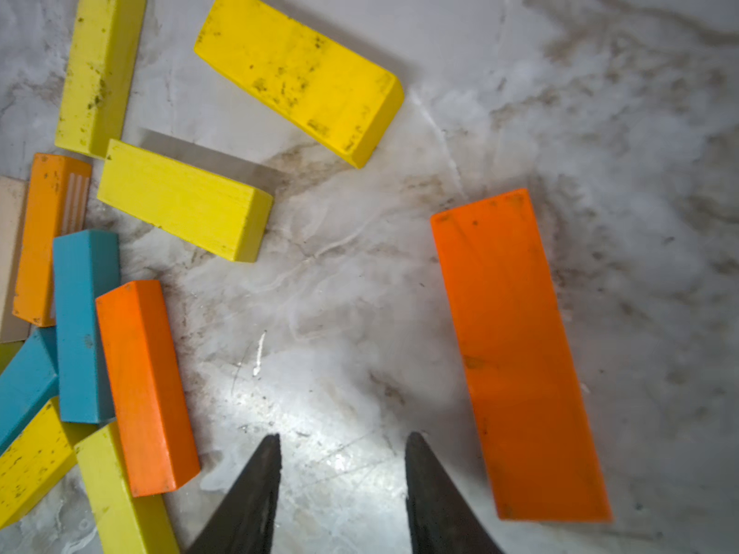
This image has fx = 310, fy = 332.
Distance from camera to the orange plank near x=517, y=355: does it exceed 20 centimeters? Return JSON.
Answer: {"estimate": false}
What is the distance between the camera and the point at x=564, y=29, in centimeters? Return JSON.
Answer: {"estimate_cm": 10.6}
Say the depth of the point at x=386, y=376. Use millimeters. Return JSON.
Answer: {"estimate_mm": 118}
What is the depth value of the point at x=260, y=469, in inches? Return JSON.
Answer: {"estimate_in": 3.0}
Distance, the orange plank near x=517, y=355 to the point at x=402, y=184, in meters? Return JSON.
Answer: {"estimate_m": 0.066}
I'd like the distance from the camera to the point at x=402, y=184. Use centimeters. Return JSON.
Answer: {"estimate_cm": 11.8}
